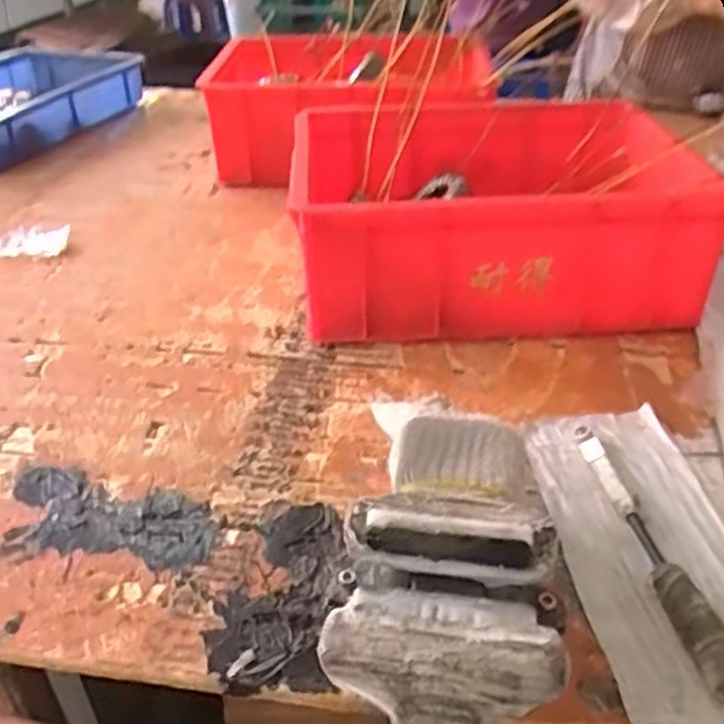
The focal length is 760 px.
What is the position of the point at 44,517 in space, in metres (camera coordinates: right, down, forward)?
(-0.235, 0.115, 0.560)

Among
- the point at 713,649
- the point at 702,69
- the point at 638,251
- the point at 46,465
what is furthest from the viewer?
the point at 702,69

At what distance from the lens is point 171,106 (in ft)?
4.466

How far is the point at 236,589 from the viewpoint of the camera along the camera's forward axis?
1.668ft

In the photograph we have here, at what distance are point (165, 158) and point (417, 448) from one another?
872 mm

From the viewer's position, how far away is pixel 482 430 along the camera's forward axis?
460mm

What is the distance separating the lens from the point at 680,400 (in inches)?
25.38

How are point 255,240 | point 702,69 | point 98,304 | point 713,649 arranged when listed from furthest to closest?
point 702,69 → point 255,240 → point 98,304 → point 713,649

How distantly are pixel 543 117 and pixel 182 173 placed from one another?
530 mm

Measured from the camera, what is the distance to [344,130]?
904 millimetres

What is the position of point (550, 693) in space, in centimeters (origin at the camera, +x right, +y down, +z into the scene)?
(8.1, 14.3, 32.8)

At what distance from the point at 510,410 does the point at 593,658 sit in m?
0.238

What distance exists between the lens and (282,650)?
0.471 metres

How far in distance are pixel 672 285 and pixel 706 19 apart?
0.638 metres

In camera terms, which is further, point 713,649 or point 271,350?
point 271,350

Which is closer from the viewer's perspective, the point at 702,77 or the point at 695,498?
the point at 695,498

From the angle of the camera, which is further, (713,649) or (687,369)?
(687,369)

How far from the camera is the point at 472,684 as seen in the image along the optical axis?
1.068ft

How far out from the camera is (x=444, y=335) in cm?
74.7

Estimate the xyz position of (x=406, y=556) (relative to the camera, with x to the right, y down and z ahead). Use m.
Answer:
(0.023, 0.101, 0.395)

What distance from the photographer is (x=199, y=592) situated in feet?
1.661

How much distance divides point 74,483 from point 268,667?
0.746 feet

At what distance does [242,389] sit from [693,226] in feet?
1.425
